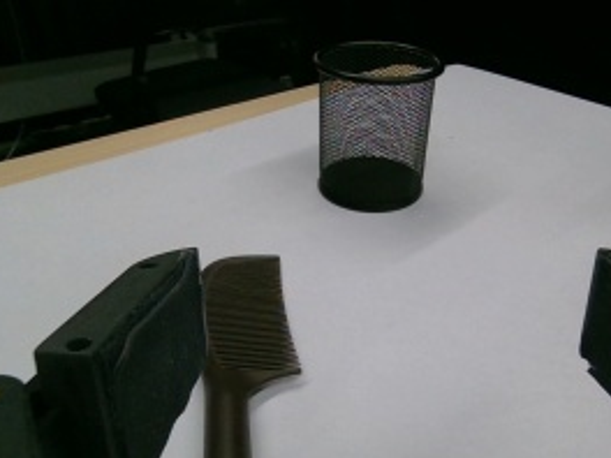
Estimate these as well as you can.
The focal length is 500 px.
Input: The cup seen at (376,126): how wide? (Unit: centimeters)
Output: 7.6 cm
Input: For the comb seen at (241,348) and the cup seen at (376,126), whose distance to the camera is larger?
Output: the cup
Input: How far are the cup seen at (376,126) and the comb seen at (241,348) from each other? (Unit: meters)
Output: 0.172 m
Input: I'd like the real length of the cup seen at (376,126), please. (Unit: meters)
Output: 0.128 m
